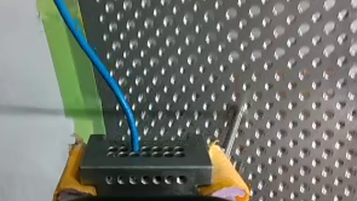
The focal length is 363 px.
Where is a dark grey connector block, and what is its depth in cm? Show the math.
Pixel: (146, 159)
Opposite edges: (80, 165), (210, 165)
Apparent span = 210 − 80 = 130 px
Physical span ≈ 4.0 cm
Depth = focal length × physical span ÷ apparent span = 363 × 4.0 ÷ 130 = 11.2 cm
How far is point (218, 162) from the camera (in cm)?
12.3
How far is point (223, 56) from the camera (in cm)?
34.8
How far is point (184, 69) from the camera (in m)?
0.368
